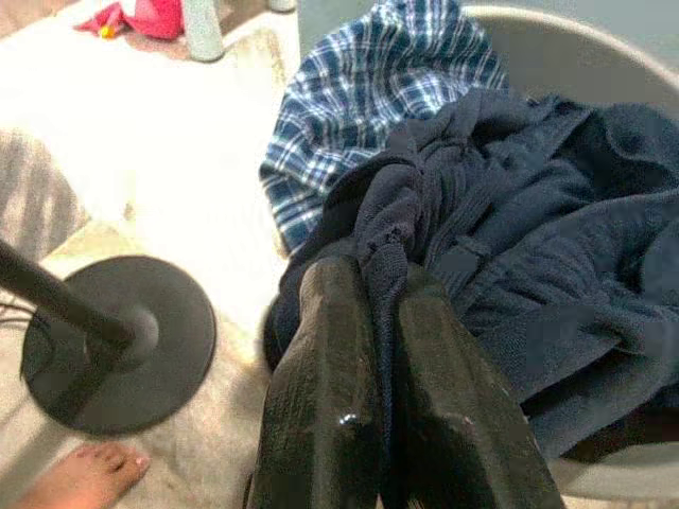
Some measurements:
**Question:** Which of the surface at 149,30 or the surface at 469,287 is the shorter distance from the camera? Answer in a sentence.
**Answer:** I'd say the surface at 469,287.

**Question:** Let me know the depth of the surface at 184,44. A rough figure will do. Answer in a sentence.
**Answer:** It's roughly 1006 mm from the lens.

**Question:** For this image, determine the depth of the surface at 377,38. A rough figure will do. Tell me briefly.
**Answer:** About 273 mm.

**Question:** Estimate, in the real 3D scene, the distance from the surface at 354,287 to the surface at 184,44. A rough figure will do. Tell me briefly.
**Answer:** 1126 mm

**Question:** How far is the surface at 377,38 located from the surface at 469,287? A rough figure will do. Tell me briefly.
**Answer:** Close to 205 mm.

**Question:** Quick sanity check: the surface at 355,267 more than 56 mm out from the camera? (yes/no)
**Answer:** Yes.

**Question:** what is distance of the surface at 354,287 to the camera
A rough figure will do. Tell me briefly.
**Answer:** About 74 mm.

